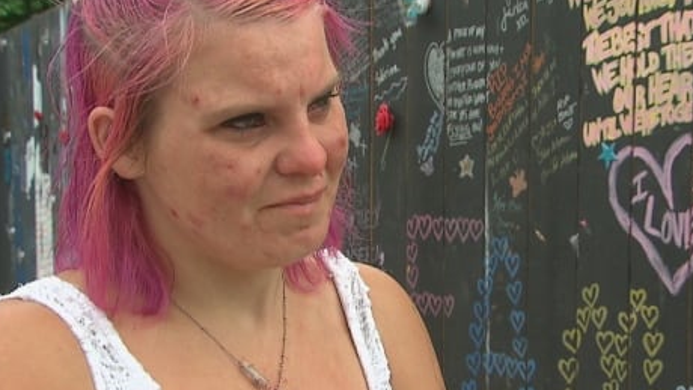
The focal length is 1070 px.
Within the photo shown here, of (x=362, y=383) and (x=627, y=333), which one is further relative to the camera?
(x=627, y=333)

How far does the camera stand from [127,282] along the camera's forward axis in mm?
1412

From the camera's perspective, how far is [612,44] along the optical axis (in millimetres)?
2650

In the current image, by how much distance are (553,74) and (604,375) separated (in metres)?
0.80

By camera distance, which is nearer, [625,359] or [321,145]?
[321,145]

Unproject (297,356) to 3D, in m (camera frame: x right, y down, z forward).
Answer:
(-0.07, 0.23, 1.54)

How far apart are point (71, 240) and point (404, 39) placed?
2214 millimetres

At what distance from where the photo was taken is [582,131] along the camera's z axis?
9.05ft

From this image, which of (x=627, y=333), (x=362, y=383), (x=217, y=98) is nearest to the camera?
(x=217, y=98)

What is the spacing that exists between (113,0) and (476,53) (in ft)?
6.46

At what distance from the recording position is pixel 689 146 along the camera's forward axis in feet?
7.90

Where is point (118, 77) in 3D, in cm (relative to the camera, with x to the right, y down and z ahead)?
(-29, -15, 136)

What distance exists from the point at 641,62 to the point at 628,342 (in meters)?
0.68

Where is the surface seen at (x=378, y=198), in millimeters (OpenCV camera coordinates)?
(113, 11, 3758)

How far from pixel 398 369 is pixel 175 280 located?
0.39 meters

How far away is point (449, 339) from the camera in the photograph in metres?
3.40

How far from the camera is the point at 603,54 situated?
268 cm

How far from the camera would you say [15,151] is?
935cm

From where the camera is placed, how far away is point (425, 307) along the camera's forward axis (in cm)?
352

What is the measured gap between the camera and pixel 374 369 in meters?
1.58

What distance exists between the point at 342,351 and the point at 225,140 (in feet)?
1.40

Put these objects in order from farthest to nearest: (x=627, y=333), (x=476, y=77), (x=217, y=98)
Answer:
(x=476, y=77), (x=627, y=333), (x=217, y=98)

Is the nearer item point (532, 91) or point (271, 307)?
point (271, 307)
